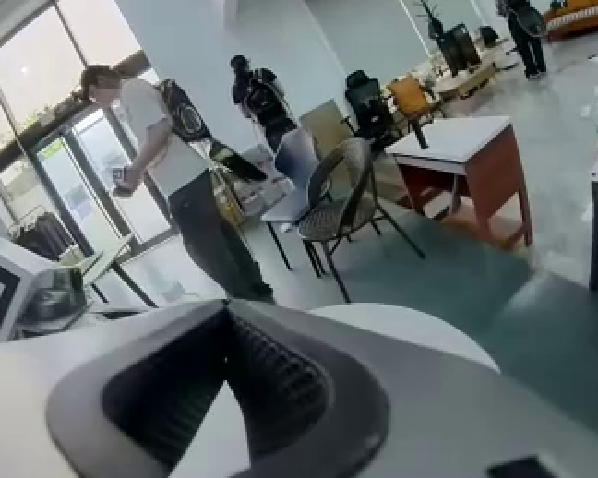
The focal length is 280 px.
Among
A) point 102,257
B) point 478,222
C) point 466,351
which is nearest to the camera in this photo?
point 466,351

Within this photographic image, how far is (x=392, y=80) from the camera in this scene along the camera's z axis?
13.171ft

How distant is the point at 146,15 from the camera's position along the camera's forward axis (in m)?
2.664

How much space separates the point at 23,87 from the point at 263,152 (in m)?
4.123

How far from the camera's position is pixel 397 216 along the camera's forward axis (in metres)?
1.945

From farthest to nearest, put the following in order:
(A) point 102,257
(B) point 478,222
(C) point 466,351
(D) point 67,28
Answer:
(D) point 67,28 → (A) point 102,257 → (B) point 478,222 → (C) point 466,351

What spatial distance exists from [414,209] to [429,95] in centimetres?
265.4

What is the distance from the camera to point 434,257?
1510mm

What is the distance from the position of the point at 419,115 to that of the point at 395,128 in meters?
0.373

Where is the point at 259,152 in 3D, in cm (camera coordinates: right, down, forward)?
(-47.1, -106.3, 332.4)

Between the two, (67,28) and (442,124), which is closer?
(442,124)

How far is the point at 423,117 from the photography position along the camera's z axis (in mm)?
3637

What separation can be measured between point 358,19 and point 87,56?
4334 millimetres

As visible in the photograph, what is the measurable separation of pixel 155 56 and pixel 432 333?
4.179 m

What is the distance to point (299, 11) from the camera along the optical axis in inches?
126.44

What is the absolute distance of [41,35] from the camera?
94.70 inches

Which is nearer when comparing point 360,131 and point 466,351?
point 466,351

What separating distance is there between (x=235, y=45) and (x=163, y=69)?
1.085 metres

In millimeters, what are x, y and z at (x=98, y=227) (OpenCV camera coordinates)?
(-3195, -34, 3837)

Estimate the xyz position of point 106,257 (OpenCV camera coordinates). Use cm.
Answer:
(-116.4, 16.9, 149.3)

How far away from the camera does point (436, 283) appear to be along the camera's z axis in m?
1.365

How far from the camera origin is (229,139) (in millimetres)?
3596
